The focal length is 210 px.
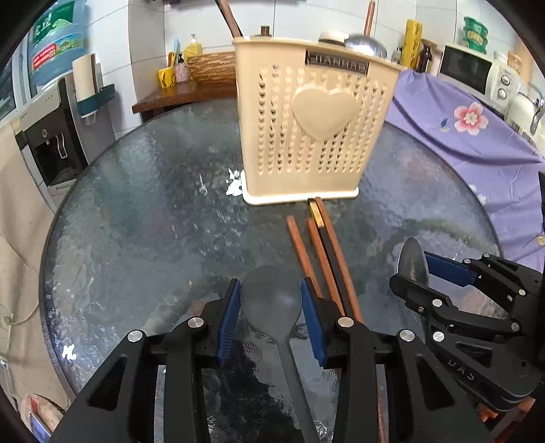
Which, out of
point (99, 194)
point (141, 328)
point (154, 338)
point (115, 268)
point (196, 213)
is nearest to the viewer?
point (154, 338)

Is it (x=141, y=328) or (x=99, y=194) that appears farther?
(x=99, y=194)

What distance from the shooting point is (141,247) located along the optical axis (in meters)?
0.173

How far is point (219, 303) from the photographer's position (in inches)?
3.63

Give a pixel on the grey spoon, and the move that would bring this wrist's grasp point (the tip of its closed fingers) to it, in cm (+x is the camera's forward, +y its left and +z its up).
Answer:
(273, 299), offset (-0.3, -0.1, -0.9)

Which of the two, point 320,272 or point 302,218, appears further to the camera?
point 302,218

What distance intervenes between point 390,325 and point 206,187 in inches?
9.21

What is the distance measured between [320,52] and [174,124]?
38.4 cm

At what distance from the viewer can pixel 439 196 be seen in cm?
25.9

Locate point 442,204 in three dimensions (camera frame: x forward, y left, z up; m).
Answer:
(0.246, -0.268, 0.039)

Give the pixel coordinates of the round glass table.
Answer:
[137, 222]

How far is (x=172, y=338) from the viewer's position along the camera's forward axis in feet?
0.208

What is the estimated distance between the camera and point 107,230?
0.183 m

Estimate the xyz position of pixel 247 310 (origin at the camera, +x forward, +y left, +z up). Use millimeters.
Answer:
(127, 16, -52)

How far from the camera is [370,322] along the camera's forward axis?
139 mm

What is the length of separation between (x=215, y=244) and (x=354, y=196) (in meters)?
0.163

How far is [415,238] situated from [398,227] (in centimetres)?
2.6

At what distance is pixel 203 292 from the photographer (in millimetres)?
151

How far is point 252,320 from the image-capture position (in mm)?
126
